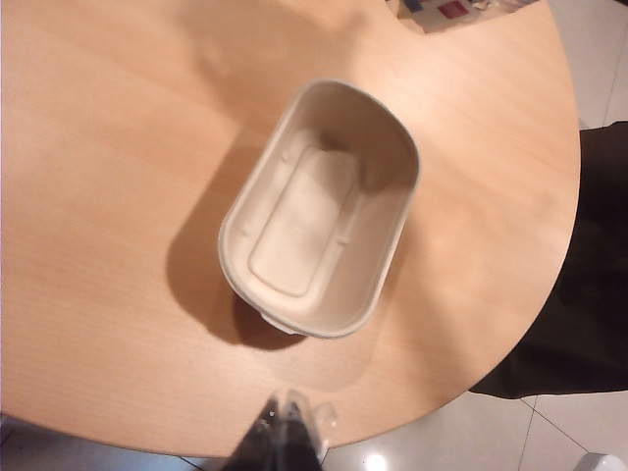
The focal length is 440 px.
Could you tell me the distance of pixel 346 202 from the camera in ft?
1.198

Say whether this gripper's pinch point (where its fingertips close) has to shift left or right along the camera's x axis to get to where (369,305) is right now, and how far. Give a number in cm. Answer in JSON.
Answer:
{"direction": "right", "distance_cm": 4.0}

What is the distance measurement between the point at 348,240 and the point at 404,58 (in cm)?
21.1

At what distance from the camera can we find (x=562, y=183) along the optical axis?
50.8 centimetres

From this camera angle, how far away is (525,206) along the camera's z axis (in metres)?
0.469

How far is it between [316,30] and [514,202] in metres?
0.261

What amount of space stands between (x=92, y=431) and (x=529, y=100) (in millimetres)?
529

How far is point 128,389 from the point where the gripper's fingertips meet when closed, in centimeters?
20.6

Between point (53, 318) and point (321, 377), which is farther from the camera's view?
point (321, 377)

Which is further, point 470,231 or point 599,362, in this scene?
point 599,362

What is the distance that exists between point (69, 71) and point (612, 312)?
1.984ft

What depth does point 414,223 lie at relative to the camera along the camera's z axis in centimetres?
39.5

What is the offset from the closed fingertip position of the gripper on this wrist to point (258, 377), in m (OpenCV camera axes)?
(-0.034, 0.057, 0.205)

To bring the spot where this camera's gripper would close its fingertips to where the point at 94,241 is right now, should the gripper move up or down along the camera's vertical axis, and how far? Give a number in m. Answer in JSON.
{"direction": "up", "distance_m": 0.035}

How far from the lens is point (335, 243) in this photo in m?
0.348

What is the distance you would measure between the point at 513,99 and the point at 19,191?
482mm

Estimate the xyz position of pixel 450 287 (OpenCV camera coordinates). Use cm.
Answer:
(11.4, 4.5, 39.5)

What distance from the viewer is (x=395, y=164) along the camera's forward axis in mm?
355

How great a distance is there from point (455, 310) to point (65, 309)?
297 mm

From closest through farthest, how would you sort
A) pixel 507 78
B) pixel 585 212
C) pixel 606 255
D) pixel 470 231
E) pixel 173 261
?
pixel 173 261 → pixel 470 231 → pixel 507 78 → pixel 606 255 → pixel 585 212

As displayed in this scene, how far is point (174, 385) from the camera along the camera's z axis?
276 mm

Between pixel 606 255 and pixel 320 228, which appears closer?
pixel 320 228

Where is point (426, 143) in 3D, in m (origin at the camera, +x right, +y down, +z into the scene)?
(0.100, -0.089, 0.427)

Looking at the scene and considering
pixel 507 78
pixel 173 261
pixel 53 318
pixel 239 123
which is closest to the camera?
pixel 53 318

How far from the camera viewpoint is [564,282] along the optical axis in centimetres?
60.3

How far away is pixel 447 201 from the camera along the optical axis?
421 mm

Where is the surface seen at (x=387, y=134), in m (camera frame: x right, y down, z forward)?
(0.051, -0.081, 0.353)
